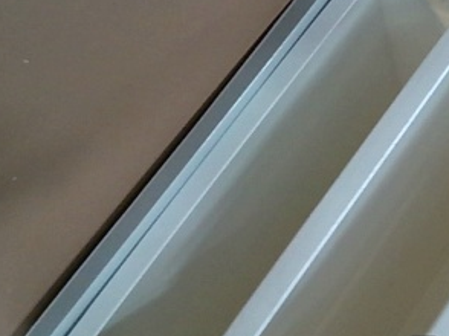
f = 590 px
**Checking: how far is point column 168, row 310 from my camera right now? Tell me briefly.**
0.289 metres, roughly.

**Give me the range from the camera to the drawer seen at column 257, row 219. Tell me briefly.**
0.304 metres.

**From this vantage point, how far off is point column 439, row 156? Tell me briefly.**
Roughly 0.296 metres from the viewpoint.

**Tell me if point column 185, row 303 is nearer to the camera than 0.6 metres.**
yes

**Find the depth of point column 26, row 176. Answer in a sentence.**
It's roughly 0.238 metres from the lens.

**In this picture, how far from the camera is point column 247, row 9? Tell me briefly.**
Close to 0.277 metres.

